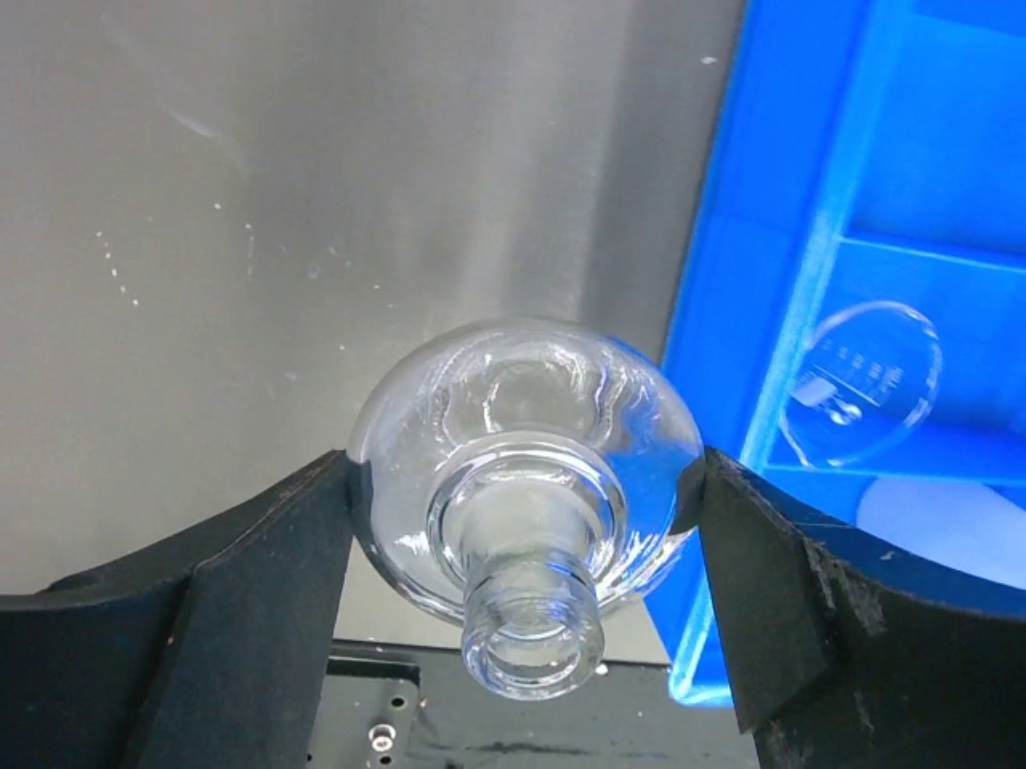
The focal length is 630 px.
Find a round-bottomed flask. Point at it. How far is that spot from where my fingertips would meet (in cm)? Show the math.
Where the fingertips would meet: at (525, 466), depth ~ 14.9 cm
Round-bottomed flask: at (525, 447), depth ~ 12.3 cm
Ahead = object depth - fingertip depth = 12.3 - 14.9 = -2.6 cm
Right of the fingertips ~ 0.0 cm
Down from the fingertips ~ -0.7 cm
Total distance = sqrt(ahead**2 + right**2 + down**2) = sqrt((-2.6)**2 + 0.0**2 + (-0.7)**2) = 2.7 cm
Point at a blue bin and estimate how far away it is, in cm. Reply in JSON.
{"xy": [874, 209], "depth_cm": 25.6}
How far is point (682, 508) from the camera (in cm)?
13.5
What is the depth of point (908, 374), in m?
0.288
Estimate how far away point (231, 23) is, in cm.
20.5
